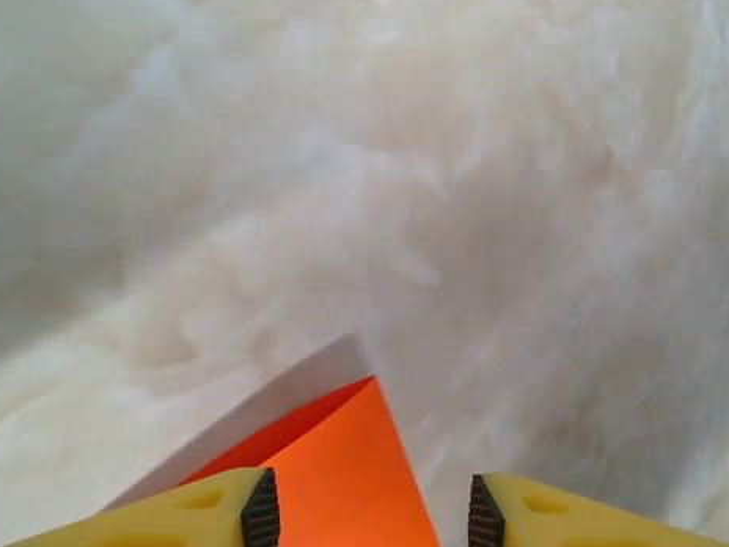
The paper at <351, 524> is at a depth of 16 centimetres.
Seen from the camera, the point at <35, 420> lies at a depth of 12 centimetres.
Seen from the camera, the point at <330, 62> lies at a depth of 15 centimetres.
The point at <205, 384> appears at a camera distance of 14 centimetres.
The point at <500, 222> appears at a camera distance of 18 centimetres.
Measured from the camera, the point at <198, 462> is 14 centimetres away.
